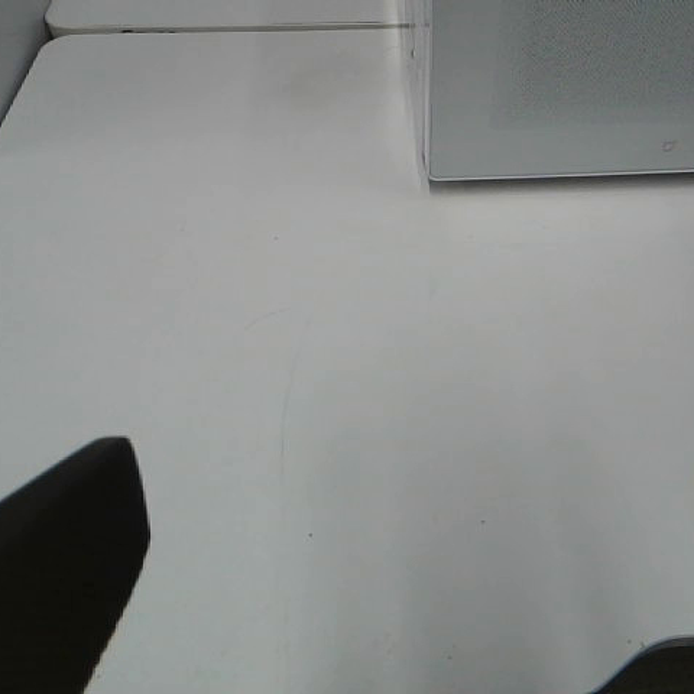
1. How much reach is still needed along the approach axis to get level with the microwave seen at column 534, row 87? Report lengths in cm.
41
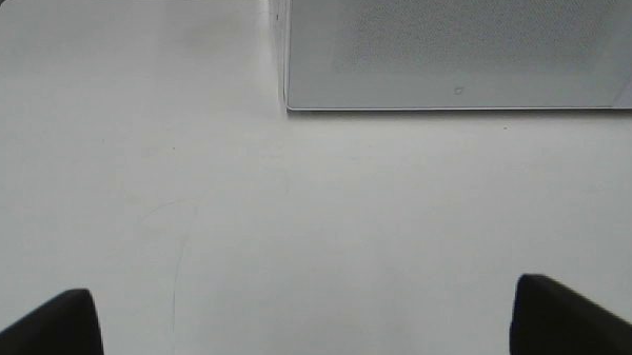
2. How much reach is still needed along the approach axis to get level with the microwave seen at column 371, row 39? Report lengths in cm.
41
